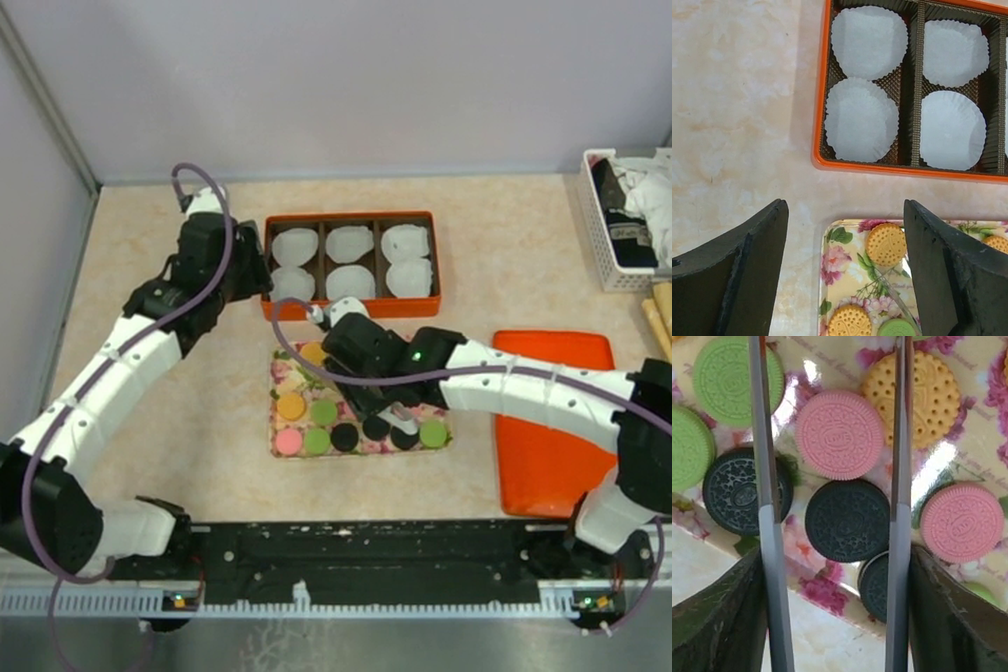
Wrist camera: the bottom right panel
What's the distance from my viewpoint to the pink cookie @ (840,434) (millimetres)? Close to 221 mm.
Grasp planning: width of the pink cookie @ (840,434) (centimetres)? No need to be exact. Close to 4 cm.
